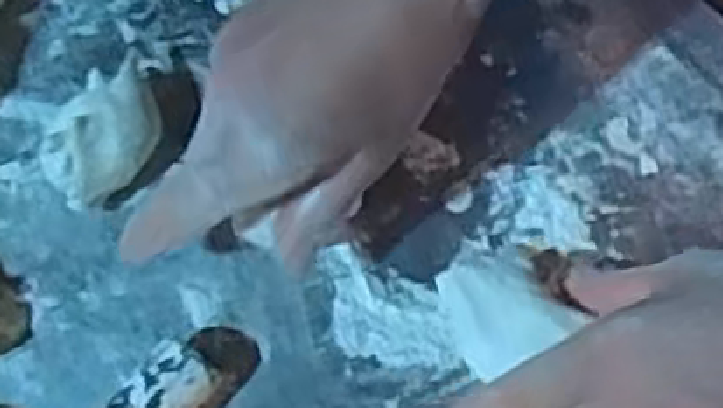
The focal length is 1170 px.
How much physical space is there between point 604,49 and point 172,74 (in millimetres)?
184

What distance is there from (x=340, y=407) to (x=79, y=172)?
13.9cm

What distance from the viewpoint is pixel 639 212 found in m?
0.479

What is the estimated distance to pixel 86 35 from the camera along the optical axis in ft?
1.652

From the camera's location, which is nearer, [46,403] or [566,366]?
[566,366]

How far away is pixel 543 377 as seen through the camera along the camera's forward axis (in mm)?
389

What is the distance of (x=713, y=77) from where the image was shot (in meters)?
0.493

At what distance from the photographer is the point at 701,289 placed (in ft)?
1.245

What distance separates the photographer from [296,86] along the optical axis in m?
0.386

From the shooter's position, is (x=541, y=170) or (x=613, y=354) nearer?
(x=613, y=354)

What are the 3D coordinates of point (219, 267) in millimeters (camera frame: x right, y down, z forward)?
(-58, 26, 478)

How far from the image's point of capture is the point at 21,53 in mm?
505

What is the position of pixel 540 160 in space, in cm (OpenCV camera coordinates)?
(7.4, -1.8, 48.6)

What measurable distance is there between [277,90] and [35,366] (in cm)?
16.8

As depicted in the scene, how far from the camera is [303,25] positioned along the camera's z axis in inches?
15.20

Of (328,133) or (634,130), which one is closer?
(328,133)

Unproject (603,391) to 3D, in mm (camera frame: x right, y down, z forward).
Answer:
(78, 61, 379)

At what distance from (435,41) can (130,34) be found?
17.2cm

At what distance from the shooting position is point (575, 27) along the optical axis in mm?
500

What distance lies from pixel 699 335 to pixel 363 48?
141mm

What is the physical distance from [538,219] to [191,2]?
0.175 metres
